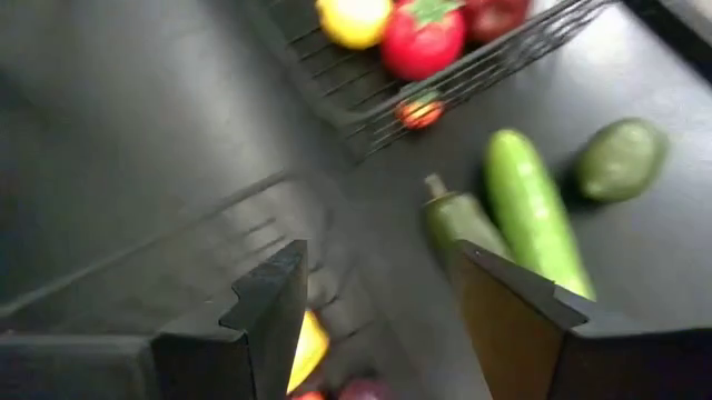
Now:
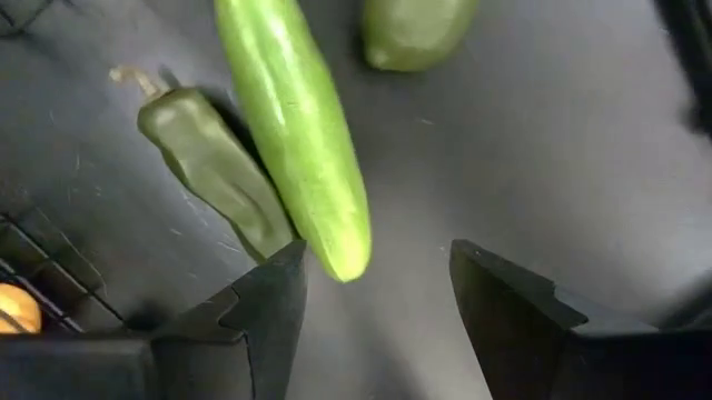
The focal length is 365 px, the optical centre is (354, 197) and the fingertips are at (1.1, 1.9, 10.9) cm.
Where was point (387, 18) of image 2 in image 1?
[602, 165]
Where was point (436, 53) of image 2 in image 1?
[633, 190]
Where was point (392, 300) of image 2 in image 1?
out of view
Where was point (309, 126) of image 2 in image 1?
[551, 221]
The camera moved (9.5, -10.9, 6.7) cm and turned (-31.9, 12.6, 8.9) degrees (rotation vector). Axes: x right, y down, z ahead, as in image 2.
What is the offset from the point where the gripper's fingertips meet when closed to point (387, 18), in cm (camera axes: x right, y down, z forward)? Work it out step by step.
Match in image 1: (602, 165)
Lens distortion: small
Without the rotation = (602, 165) rotated by (31.9, -12.6, -8.9) degrees = (518, -97)
Disparity in x = 518 - 387 = 131 px
Pixels from centre = 518 - 354 = 164 px
Depth = (focal length × move right - pixels from centre × move ahead) / disparity = (365 × 9.5 - 164 × 6.7) / 131 = (3467.5 - 1098.8) / 131 = 2368.7 / 131 = 18.1 cm
Right of the camera = (x - centre x) × depth / focal length = (387 - 354) × 18.1 / 365 = 1.6 cm
Down from the camera = (y - centre y) × depth / focal length = (18 - 197) × 18.1 / 365 = -8.9 cm
Offset = (right, down, depth) - fingertips = (1.6, -8.9, 18.1) - (1.1, 1.9, 10.9) = (0.5, -10.8, 7.2) cm
Between the fingers? no
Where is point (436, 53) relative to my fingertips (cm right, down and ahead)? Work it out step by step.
Match in image 1: (633, 190)
Lens distortion: small
Without the rotation = (633, 190) rotated by (31.9, -12.6, -8.9) degrees = (543, -66)
Disparity in y = -66 - 53 = -119 px
Pixels from centre = -66 - 197 = -263 px
Depth = (focal length × move down - pixels from centre × move ahead) / disparity = (365 × (-10.9) - (-263) × 6.7) / (-119) = (-3978.5 - (-1762.1)) / (-119) = -2216.4 / (-119) = 18.6 cm
Right of the camera = (x - centre x) × depth / focal length = (436 - 354) × 18.6 / 365 = 4.2 cm
Down from the camera = (y - centre y) × depth / focal length = (53 - 197) × 18.6 / 365 = -7.3 cm
Offset = (right, down, depth) - fingertips = (4.2, -7.3, 18.6) - (1.1, 1.9, 10.9) = (3.1, -9.2, 7.7) cm
Between the fingers? no
